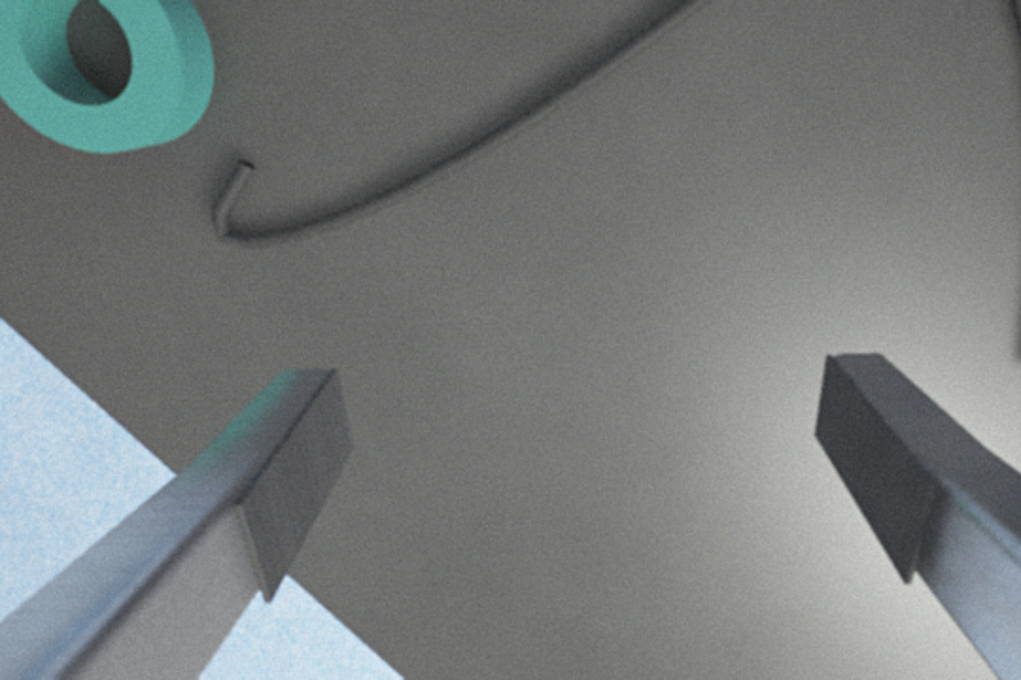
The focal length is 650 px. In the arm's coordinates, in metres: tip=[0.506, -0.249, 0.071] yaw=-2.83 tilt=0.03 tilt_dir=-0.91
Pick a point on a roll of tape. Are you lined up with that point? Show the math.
Roll of tape: pixel (69, 101)
Where the gripper would land: (581, 232)
Offset right in the image ≈ -0.154 m
Offset up in the image ≈ 0.048 m
Image right, in the arm's axes = (cos(yaw), sin(yaw)) = (cos(-2.83), sin(-2.83)) = (-0.952, -0.307)
Image up, in the arm's axes = (-sin(yaw), cos(yaw)) = (0.307, -0.952)
Move = offset right * image right + offset up * image up = -0.154 * (-0.952, -0.307) + 0.048 * (0.307, -0.952) = (0.161, 0.002) m
Goal = tip + move = (0.506, -0.249) + (0.161, 0.002) = (0.667, -0.247) m
Length of the move = sqrt(0.161^2 + 0.002^2) = 0.161 m
Lined up (within 0.02 m)? 0.161 >= 0.02, so no
